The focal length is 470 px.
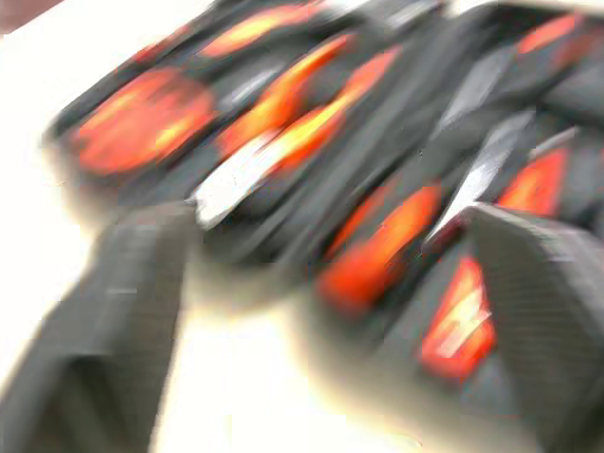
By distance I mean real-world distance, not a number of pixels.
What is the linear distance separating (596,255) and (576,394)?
0.82 inches

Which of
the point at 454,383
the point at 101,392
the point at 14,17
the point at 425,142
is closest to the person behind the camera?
the point at 101,392

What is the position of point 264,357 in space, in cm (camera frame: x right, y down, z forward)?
(-1.5, 5.2, 18.4)

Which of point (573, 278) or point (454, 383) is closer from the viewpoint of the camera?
point (573, 278)

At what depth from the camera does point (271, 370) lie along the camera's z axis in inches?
7.07

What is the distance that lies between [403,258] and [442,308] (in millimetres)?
24

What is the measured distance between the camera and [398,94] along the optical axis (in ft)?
0.723

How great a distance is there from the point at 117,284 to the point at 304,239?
12.3 centimetres

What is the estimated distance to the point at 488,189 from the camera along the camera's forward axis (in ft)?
0.609

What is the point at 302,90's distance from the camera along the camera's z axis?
23.2 centimetres

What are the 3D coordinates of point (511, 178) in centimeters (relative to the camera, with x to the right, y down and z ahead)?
(8.5, -1.9, 18.9)

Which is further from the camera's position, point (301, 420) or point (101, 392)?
point (301, 420)

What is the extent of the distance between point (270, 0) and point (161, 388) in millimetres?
281

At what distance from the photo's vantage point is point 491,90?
22.0 centimetres

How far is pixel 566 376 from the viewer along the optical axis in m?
0.064

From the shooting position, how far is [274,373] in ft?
0.586

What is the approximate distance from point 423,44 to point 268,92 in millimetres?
84

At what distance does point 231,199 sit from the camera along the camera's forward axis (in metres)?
0.198

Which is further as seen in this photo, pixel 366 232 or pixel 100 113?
pixel 100 113

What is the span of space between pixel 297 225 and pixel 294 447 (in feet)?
0.270

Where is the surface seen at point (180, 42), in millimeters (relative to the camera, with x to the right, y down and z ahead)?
(-73, -110, 284)

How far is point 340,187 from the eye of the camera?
0.622 ft

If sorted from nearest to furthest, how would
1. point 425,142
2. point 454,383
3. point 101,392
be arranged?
point 101,392 < point 454,383 < point 425,142
